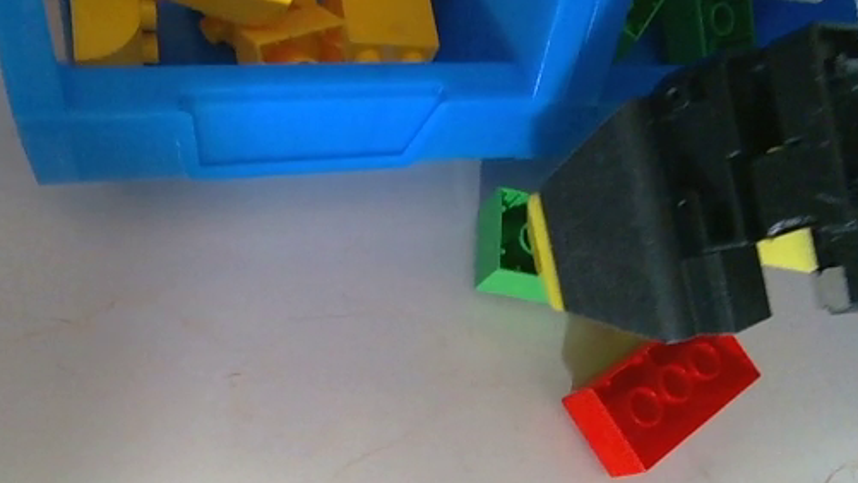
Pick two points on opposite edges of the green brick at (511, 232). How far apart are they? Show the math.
Actual size ≈ 3.7 cm
Opposite edges: (511, 189), (511, 295)
Size in pixels = 295 − 189 = 106 px
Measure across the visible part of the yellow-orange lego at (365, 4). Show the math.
Actual size ≈ 3.5 cm
Opposite edges: (326, 6), (430, 3)
Size in pixels = √((430 − 326)² + (6 − 3)²) = 104 px
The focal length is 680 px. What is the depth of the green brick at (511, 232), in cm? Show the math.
Distance = focal length × actual size / size in pixels = 680 × 3.7 / 106 = 23.7 cm
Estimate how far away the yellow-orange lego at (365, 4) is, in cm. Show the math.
Distance = focal length × actual size / size in pixels = 680 × 3.5 / 104 = 22.9 cm
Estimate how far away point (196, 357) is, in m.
0.206
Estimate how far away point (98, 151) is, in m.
0.177
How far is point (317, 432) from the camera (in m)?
0.209
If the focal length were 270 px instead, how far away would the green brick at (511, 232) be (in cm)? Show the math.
Distance = focal length × actual size / size in pixels = 270 × 3.7 / 106 = 9.4 cm
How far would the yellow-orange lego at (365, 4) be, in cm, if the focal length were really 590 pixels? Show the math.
Distance = focal length × actual size / size in pixels = 590 × 3.5 / 104 = 19.9 cm
